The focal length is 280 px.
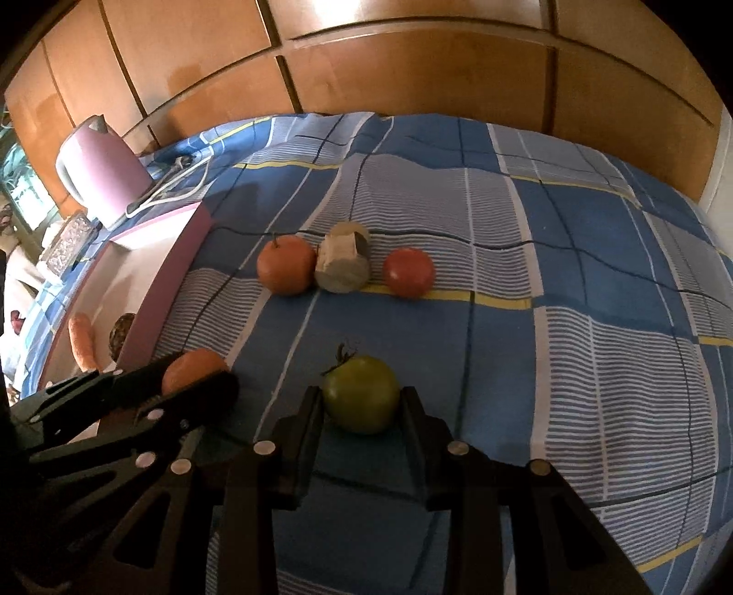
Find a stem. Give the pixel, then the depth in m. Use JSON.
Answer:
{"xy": [275, 240], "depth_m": 0.163}

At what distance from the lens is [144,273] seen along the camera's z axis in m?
0.231

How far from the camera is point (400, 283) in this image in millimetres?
151

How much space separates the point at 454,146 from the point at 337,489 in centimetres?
32.5

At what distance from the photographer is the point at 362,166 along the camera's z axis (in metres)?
0.227

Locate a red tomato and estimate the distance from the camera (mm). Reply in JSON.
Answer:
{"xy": [409, 273], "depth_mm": 149}

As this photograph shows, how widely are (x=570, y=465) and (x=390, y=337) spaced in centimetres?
11.5

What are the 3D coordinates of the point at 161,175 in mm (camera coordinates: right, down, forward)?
(-428, -308, 431)

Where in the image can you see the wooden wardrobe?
(412, 69)

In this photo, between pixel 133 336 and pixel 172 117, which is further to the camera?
pixel 172 117

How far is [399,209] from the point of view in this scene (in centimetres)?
20.2

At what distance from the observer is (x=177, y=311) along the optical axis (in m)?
0.188

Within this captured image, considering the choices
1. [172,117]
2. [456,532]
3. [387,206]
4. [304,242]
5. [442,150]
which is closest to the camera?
[456,532]

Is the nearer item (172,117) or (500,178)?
(500,178)

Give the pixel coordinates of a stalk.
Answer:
(343, 356)

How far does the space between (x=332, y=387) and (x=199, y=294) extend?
0.477ft

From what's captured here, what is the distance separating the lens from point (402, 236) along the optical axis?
7.28 inches

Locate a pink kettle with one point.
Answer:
(103, 174)

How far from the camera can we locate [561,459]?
91 mm

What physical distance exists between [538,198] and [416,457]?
226 mm

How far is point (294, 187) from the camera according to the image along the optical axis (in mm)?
261

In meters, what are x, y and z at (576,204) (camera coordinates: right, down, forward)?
(0.187, -0.099, 0.175)

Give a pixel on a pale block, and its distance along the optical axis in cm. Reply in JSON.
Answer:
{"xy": [344, 266], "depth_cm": 15.5}
